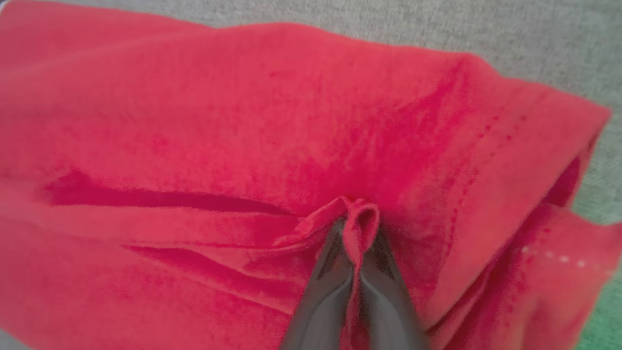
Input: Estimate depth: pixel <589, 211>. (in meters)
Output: 0.08 m
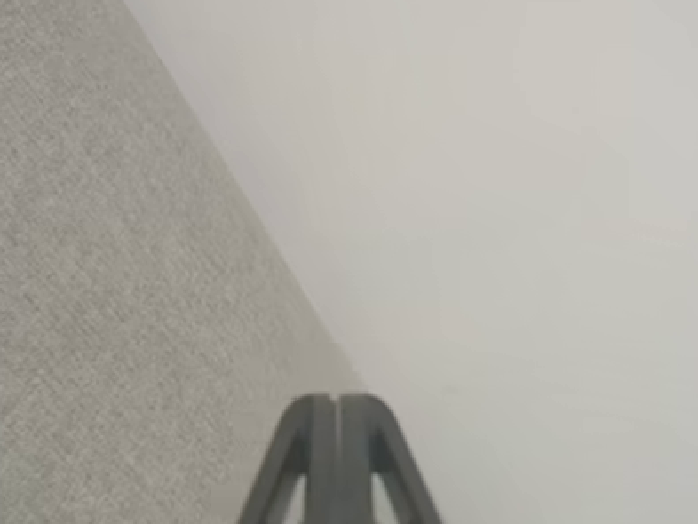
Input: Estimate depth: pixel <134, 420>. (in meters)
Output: 0.26 m
